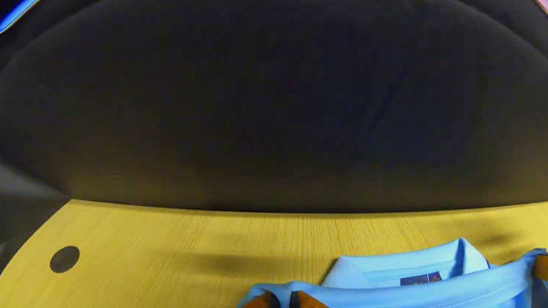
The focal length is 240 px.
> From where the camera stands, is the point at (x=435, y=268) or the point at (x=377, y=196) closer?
Pretty sure it's the point at (x=435, y=268).
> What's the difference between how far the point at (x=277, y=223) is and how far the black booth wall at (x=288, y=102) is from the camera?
I'd say 9.1 cm.
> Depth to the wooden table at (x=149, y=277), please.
Roughly 17.1 cm from the viewpoint.
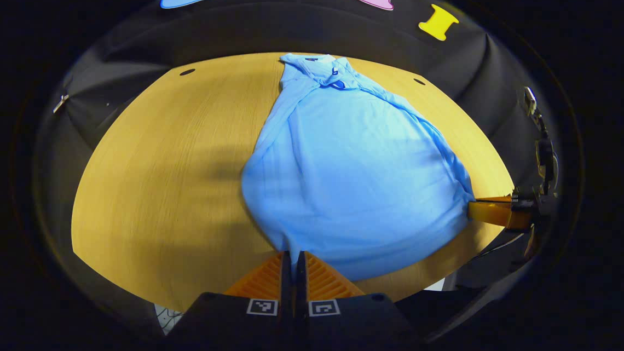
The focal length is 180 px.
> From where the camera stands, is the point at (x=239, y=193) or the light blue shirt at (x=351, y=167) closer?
Pretty sure it's the point at (x=239, y=193).
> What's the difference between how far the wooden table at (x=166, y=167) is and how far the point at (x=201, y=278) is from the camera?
I'd say 6.0 cm.
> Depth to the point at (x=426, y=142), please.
Roughly 25.0 cm from the viewpoint.
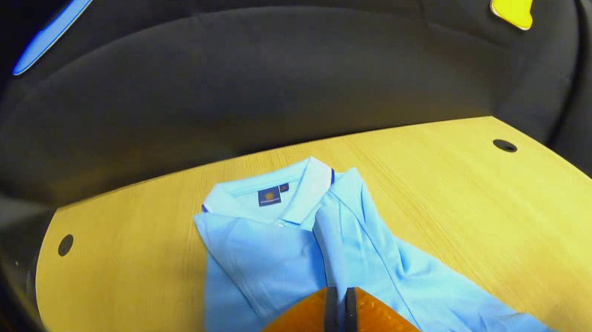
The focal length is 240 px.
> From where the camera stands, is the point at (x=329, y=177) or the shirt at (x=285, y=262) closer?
Pretty sure it's the shirt at (x=285, y=262).
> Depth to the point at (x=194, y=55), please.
Roughly 23.1 cm from the viewpoint.
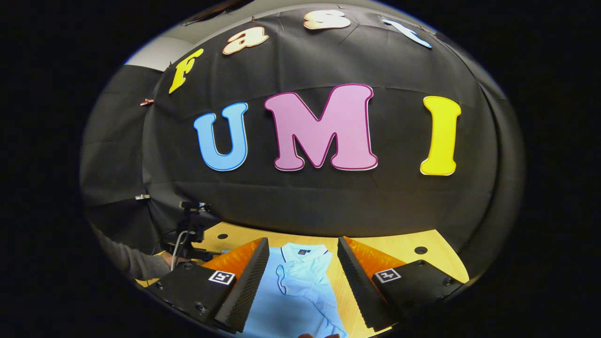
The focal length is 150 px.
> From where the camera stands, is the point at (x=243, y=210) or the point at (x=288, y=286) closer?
Pretty sure it's the point at (x=288, y=286).
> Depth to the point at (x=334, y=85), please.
Roughly 36.9 cm from the viewpoint.
